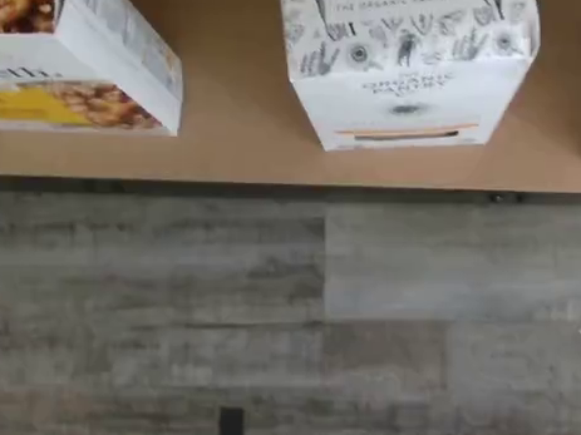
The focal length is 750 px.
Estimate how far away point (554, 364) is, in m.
0.598
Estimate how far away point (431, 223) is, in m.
0.616
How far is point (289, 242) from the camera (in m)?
0.616
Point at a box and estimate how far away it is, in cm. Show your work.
Position in the image: (412, 43)
Edge pixels: (288, 54), (538, 41)
Size in the image = sqrt((538 - 288)^2 + (54 - 41)^2) = 250 px
True size ≈ 12.2 cm
Distance from the camera = focal length * true size / size in the image = 750 * 12.2 / 250 = 36.6 cm
